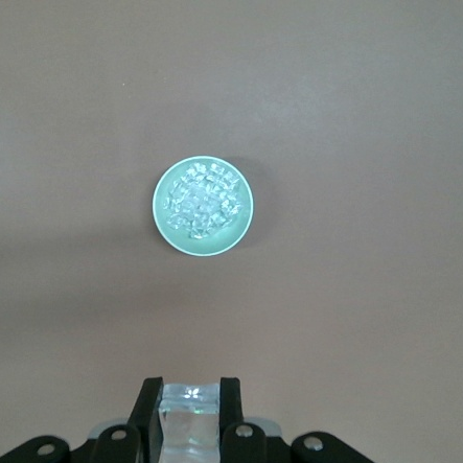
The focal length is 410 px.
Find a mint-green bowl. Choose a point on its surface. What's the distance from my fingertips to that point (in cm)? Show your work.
Where the fingertips would meet: pixel (191, 399), depth ≈ 16.4 cm
Mint-green bowl: pixel (213, 245), depth ≈ 57.4 cm
Forward = object depth − fingertip depth = 57.4 − 16.4 = 41.0 cm
Right of the fingertips ≈ 0.5 cm
Down from the fingertips ≈ -7.0 cm
Total distance = √(forward² + right² + down²) = √(41.0² + 0.5² + (-7.0)²) = 41.6 cm
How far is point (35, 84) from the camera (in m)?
0.555
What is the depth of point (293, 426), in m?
0.677
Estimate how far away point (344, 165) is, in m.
0.579
